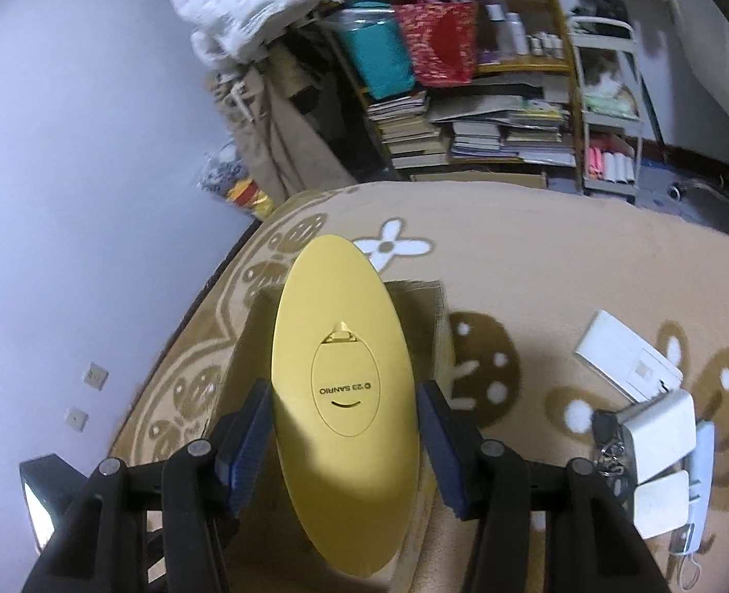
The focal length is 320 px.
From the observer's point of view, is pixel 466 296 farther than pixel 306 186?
No

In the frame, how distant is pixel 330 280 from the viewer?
0.403 feet

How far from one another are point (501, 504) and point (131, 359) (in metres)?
1.313

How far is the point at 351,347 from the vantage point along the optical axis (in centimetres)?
11.4

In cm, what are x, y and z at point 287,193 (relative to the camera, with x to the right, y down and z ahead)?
(-28.4, -38.6, 112.2)

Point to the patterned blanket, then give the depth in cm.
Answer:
[527,250], 30.6 cm

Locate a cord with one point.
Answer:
(698,574)

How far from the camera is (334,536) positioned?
3.75 inches

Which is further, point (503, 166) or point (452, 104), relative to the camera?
point (503, 166)

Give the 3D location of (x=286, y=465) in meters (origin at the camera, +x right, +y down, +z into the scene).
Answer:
(-0.027, 0.060, 0.100)

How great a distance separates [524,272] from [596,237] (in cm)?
10.5

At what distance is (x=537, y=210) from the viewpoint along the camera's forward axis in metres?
0.334

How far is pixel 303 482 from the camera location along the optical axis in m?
0.098

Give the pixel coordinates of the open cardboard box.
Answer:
(424, 312)

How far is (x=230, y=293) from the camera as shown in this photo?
484mm

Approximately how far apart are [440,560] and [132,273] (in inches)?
47.86

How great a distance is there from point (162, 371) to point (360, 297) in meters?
0.473

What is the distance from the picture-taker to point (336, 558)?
0.094 meters

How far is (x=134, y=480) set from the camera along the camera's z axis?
0.059m

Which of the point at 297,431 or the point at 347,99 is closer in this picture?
the point at 297,431
